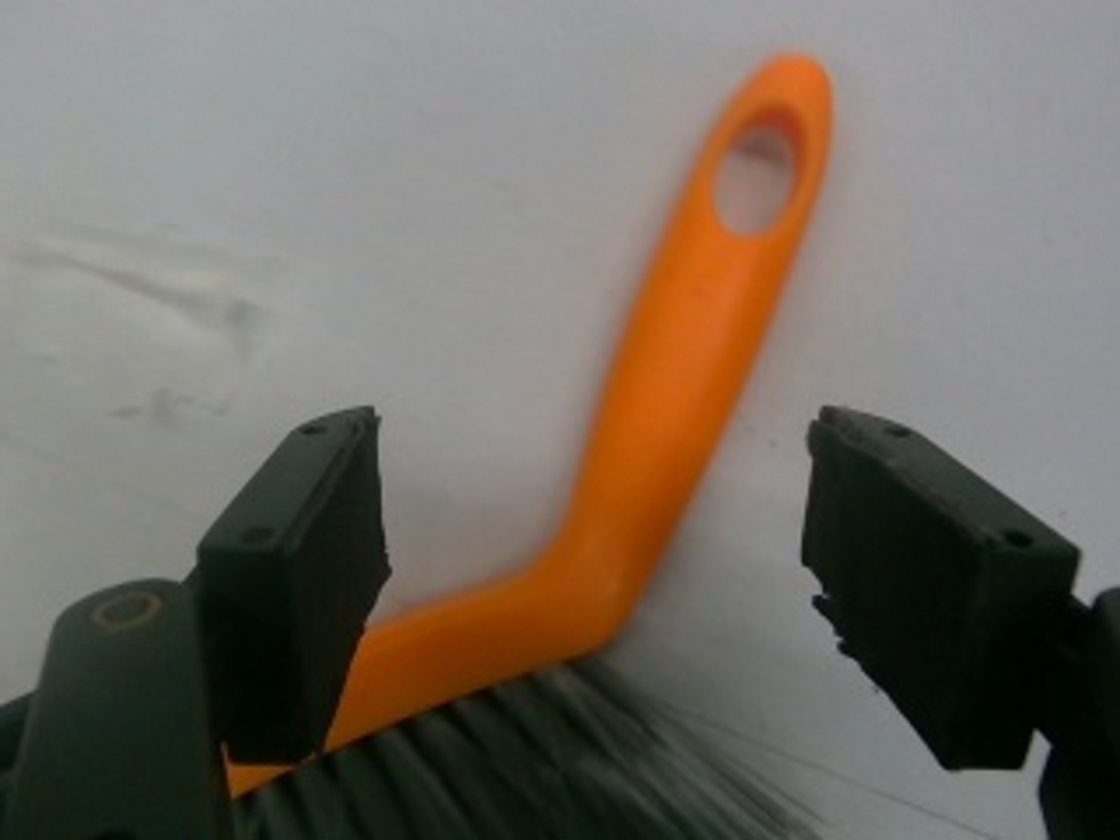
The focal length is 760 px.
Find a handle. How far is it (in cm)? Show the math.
Location: (540, 617)
Opposite edges: (444, 701), (827, 141)
Apparent size = √((827 − 444)² + (701 − 141)²) = 678 px
Actual size ≈ 12.5 cm
Distance = focal length × actual size / apparent size = 760 × 12.5 / 678 = 14.0 cm
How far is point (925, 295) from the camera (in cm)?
14.6
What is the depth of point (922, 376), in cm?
14.6
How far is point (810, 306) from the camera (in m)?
0.15
